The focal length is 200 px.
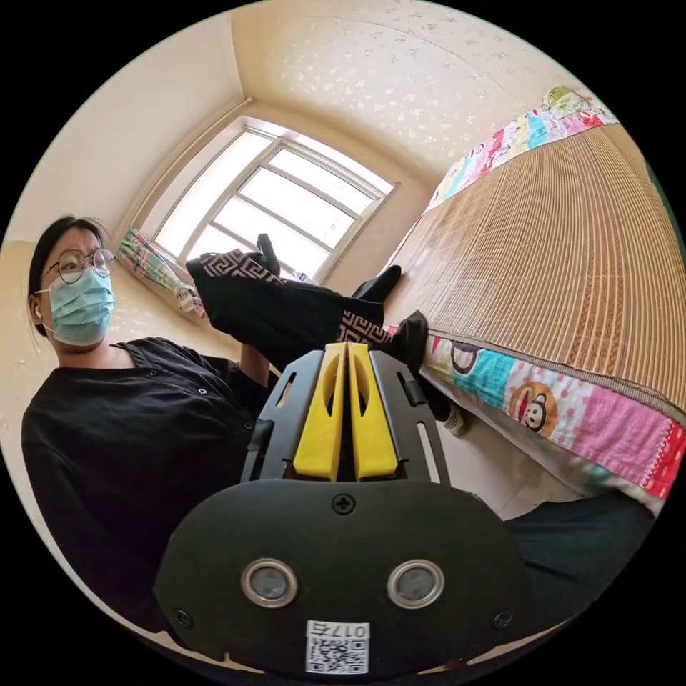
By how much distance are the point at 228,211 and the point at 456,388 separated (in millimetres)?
2398

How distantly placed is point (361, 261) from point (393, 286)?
2.948 ft

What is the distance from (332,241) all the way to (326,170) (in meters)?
0.861

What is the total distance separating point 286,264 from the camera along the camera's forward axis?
5.688 ft

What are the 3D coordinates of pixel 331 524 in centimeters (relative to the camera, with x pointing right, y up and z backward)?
(-0.3, -4.3, -4.0)

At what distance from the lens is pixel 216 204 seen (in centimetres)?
151.8

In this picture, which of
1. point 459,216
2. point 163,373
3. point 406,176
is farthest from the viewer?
point 406,176

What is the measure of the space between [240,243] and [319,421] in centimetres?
215.2

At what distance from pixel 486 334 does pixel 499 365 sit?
64 mm

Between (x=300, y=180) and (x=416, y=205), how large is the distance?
3.899 feet

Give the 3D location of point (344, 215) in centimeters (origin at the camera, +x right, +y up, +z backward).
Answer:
(0.6, 134.7, -172.3)

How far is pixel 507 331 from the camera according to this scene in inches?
9.67

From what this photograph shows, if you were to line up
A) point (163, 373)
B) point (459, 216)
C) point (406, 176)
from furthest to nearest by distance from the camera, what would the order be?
1. point (406, 176)
2. point (459, 216)
3. point (163, 373)

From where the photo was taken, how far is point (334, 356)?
0.108 meters

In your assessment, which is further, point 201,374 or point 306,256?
point 306,256

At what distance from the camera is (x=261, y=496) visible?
0.045m

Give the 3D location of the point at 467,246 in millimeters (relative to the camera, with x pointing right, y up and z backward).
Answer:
(361, 305, -472)

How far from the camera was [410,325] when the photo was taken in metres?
0.488

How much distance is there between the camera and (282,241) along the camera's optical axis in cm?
169.5

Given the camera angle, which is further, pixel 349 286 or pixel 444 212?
pixel 349 286

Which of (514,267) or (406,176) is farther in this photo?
(406,176)

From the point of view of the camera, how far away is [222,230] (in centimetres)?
159.1

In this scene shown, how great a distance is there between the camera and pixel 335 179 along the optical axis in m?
1.636
